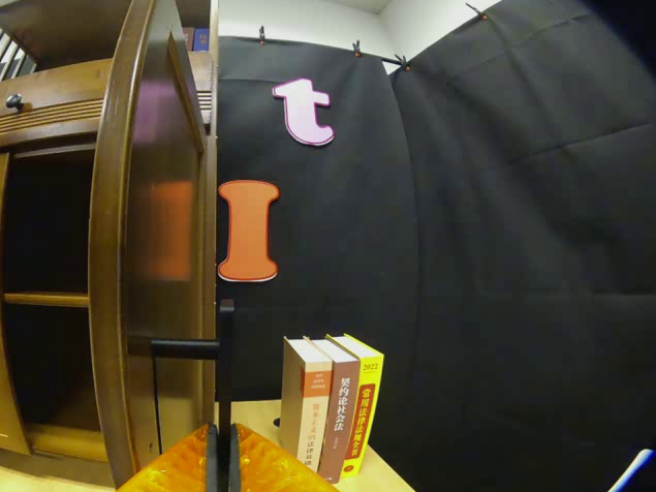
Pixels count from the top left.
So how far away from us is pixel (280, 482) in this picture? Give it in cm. 8 cm
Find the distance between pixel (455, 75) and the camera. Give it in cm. 101 cm
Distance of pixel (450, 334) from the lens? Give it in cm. 99 cm
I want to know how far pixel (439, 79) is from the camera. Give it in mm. 1088 mm
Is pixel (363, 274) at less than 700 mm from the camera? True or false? false
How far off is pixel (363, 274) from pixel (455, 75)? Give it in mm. 898 mm
